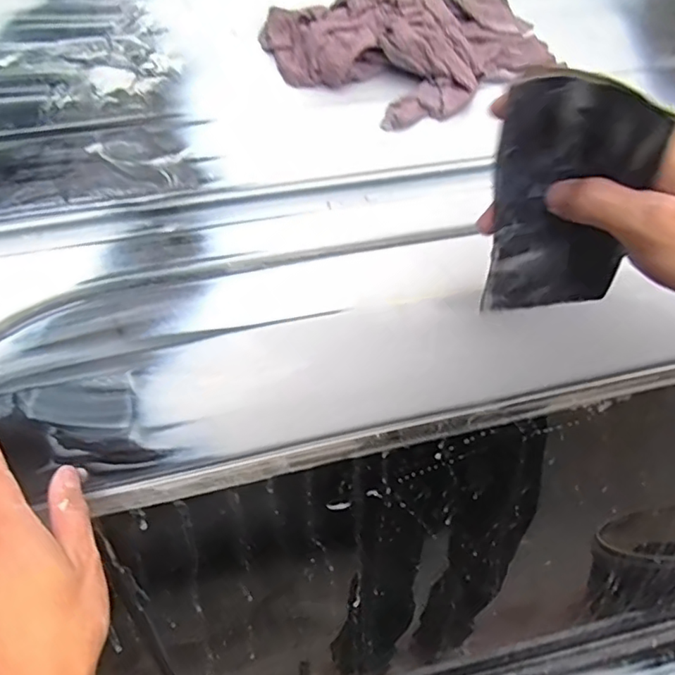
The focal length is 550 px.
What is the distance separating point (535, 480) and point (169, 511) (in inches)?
11.47

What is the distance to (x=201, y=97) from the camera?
0.451 metres

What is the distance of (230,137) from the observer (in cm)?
42.8

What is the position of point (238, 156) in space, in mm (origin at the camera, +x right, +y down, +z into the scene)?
(-75, -137, 420)

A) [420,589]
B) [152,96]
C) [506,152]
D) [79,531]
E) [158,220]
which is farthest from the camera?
[420,589]

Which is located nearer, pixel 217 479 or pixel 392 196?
pixel 217 479

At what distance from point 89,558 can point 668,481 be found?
1.580ft

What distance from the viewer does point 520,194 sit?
11.44 inches

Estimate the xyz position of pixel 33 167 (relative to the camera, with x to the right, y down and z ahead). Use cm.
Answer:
(-22.0, -12.3, 40.0)

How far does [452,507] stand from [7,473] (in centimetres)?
31.9

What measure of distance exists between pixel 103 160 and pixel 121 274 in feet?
0.333

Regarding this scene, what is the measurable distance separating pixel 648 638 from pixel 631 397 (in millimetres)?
476

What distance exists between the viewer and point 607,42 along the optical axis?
516 millimetres

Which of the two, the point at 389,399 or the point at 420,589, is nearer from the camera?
the point at 389,399

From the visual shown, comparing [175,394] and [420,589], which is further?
[420,589]

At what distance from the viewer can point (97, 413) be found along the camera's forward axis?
341 millimetres

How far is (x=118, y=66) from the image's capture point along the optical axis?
468 mm

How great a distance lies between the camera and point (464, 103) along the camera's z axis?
0.445m

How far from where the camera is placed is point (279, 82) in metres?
0.465

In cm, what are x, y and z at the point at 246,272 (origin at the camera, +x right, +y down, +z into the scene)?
(-6.1, -4.4, 37.1)

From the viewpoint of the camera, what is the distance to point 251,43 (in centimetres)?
49.0

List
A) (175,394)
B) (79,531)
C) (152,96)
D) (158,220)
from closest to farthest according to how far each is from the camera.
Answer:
(79,531)
(175,394)
(158,220)
(152,96)

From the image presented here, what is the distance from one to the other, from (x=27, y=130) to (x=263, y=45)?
20.8cm
